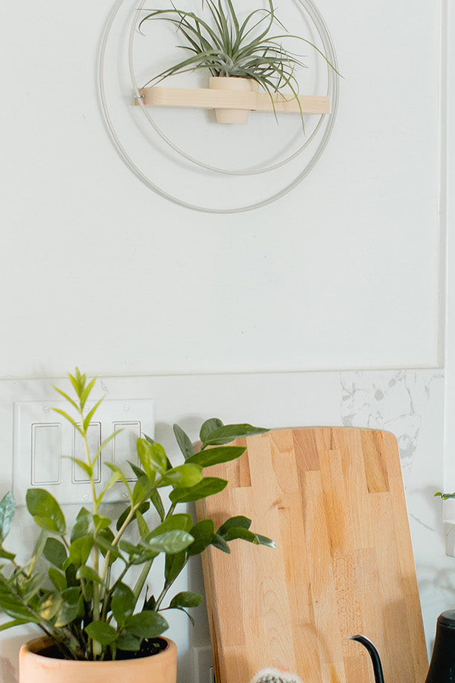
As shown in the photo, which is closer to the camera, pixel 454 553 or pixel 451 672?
pixel 451 672

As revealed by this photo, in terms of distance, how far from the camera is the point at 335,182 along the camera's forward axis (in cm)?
156

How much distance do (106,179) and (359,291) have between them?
0.38 metres

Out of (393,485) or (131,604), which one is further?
(393,485)

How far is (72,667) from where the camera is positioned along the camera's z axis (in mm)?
1280

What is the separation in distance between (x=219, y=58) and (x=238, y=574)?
65cm

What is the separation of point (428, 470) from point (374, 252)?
0.31 meters

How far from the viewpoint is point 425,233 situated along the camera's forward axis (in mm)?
1604

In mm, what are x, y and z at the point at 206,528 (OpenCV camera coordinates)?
(-24, 217, 1355)

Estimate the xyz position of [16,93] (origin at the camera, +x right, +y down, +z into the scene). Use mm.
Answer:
(-256, -301, 1399)

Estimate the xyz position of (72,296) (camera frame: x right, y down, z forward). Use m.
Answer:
(-0.19, -0.06, 1.43)

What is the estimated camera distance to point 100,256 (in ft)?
4.74

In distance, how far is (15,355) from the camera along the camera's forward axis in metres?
1.41

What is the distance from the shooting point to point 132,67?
4.73ft

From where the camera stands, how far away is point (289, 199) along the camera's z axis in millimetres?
1532

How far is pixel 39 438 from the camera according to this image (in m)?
1.41

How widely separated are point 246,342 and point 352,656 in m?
0.42

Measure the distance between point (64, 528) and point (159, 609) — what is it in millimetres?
194

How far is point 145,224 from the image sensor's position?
1.46 metres

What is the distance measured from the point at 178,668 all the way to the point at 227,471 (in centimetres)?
26
